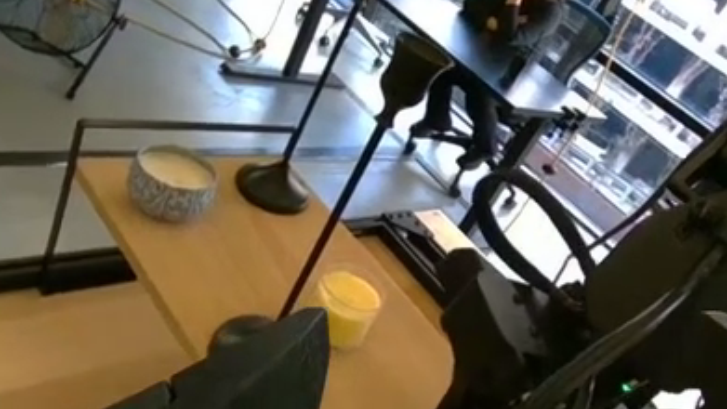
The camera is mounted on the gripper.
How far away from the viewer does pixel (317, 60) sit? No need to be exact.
3.6m.
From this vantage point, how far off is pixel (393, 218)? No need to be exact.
0.9m.
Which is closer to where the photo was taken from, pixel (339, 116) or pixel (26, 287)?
Pixel (26, 287).
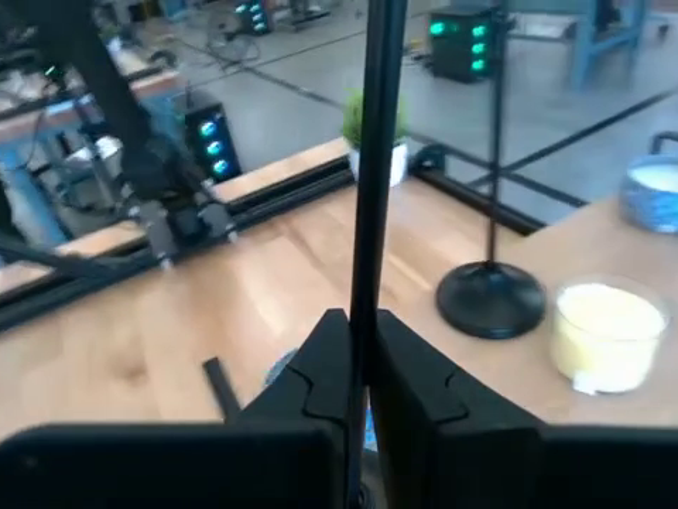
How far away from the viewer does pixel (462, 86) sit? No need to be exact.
3.5m.
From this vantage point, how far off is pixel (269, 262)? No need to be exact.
0.6m.
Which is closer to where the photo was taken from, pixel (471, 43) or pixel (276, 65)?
Pixel (471, 43).
